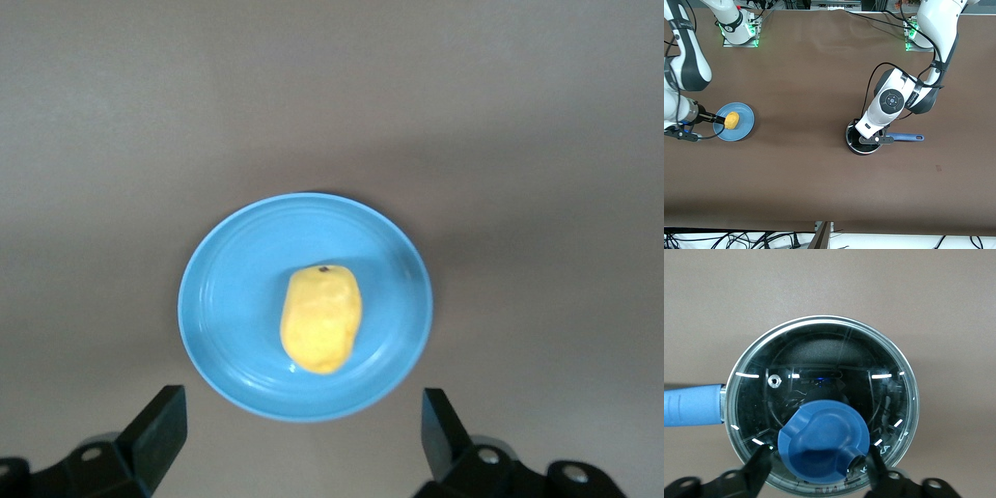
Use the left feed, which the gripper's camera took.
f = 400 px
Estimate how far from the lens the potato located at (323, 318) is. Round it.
around 0.29m
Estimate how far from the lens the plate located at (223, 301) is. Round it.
around 0.32m
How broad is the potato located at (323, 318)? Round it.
around 0.06m
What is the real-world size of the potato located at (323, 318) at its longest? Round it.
around 0.08m
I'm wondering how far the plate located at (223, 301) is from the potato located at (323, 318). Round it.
around 0.09m
